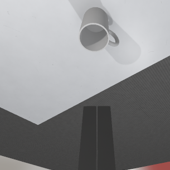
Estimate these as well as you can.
(1) Which is nearer to us in this shot, the spot at (58, 25) or the spot at (43, 96)?
Solution: The spot at (58, 25)
(2) How far off is the spot at (31, 32) from the mug at (95, 33)?
Solution: 18.9 centimetres
(3) What's the distance from my viewpoint to the mug at (95, 33)?
Solution: 40.0 centimetres
(4) Of the spot at (33, 75) and the spot at (168, 54), which is a longer way from the camera?
Solution: The spot at (33, 75)
(5) The spot at (168, 11) nearer to the lens than the spot at (87, 52)? True or false?
Solution: True
